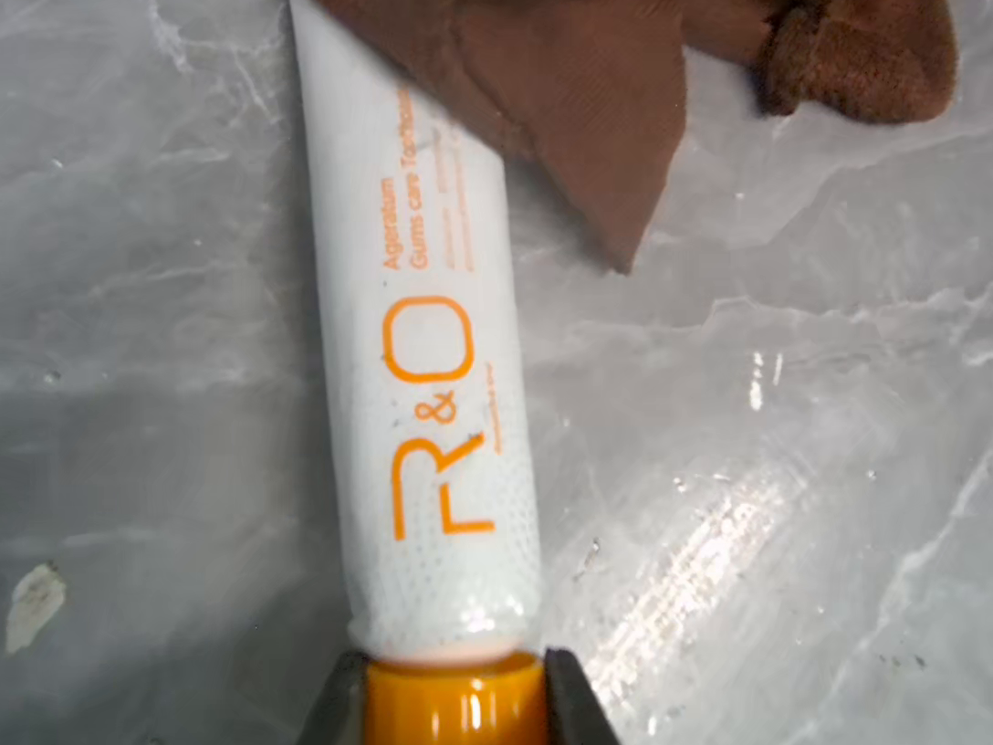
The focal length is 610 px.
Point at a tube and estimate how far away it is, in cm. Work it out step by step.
Location: (433, 462)
Edge pixels: (331, 421), (523, 404)
Size in pixels = √((523 − 331)² + (421 − 404)²) = 193 px
True size ≈ 3.4 cm
Depth = focal length × true size ÷ size in pixels = 610 × 3.4 ÷ 193 = 10.7 cm
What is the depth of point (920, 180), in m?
0.155
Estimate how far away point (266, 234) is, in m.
0.129
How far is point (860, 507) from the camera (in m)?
0.133
